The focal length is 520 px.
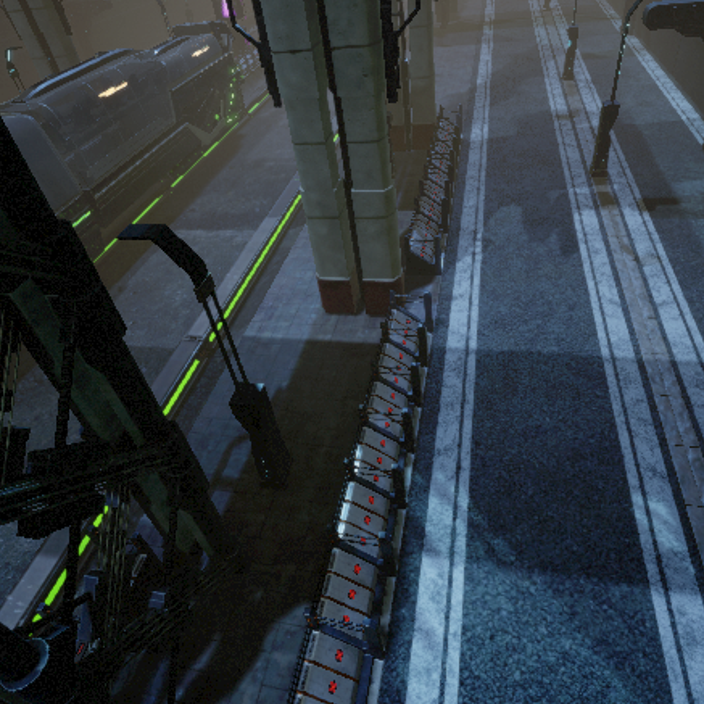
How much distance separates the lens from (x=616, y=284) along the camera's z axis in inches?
529

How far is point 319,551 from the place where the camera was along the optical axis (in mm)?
9329

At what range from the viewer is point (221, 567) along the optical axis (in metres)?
8.45

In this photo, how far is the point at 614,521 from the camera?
899 cm

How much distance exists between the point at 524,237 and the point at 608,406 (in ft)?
22.1

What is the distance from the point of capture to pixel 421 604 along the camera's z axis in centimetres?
849

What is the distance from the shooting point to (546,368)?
11.6m

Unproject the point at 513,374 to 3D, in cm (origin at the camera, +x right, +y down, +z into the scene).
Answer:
(365, 47, 1163)

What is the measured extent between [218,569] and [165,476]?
6.73 feet

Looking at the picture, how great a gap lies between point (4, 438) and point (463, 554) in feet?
22.7

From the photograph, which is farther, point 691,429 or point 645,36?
point 645,36

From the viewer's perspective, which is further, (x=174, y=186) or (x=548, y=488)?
(x=174, y=186)

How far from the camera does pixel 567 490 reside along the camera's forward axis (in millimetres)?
9498

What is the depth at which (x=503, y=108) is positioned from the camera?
23.6m

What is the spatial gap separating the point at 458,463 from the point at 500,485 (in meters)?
0.88

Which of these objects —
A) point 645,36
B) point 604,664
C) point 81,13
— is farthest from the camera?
point 81,13

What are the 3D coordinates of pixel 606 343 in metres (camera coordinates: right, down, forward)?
(5.95, -0.22, 11.92)

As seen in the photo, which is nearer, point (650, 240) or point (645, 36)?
point (650, 240)

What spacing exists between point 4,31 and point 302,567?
3985 centimetres

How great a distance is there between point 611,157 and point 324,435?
51.6ft

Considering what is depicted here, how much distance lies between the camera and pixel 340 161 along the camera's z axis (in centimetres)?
2137

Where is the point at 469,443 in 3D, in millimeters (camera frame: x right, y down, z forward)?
(2371, 1806, 10482)

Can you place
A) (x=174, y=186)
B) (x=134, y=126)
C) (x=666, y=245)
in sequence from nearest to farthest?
1. (x=666, y=245)
2. (x=134, y=126)
3. (x=174, y=186)
